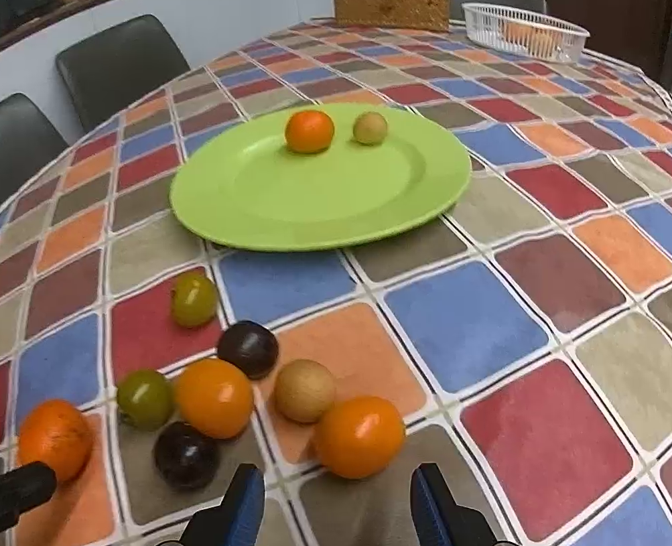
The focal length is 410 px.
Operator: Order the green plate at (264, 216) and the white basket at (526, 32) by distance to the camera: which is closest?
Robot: green plate
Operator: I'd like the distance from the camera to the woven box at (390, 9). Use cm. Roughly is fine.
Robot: 80
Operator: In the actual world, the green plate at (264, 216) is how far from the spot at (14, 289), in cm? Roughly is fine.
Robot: 23
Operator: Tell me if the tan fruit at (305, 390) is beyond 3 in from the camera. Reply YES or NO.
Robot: YES
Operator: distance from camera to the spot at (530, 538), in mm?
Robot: 124
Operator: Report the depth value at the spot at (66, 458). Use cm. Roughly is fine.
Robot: 14
